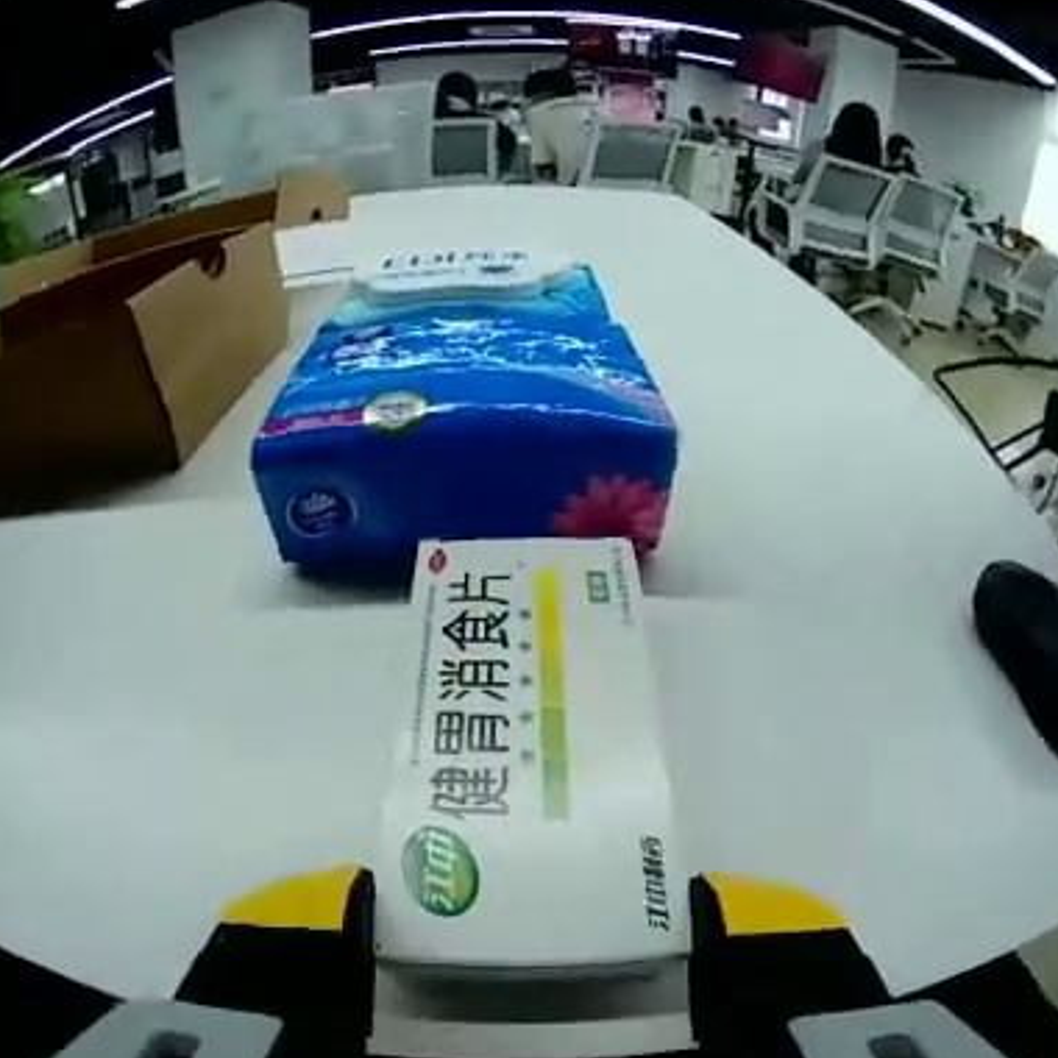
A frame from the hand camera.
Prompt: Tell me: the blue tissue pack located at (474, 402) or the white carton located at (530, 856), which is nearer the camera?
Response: The white carton

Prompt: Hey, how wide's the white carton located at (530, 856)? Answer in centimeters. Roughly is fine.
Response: 5 cm

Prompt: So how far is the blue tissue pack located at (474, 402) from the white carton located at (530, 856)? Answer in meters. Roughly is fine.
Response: 0.13 m

